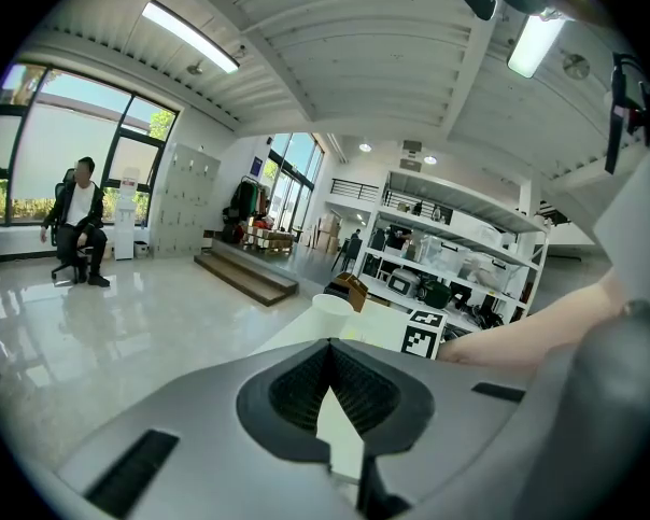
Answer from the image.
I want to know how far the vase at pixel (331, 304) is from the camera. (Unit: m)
The camera is 0.23 m from the vase at pixel (331, 304).
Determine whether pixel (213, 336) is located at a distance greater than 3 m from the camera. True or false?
False
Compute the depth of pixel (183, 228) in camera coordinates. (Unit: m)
Maybe 2.22 m.
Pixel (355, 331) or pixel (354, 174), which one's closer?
Looks like pixel (355, 331).
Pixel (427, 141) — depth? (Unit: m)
Approximately 1.61 m.
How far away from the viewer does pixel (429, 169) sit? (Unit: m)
5.31 m or so.
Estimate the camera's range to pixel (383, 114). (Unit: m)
I'd say 1.70 m.
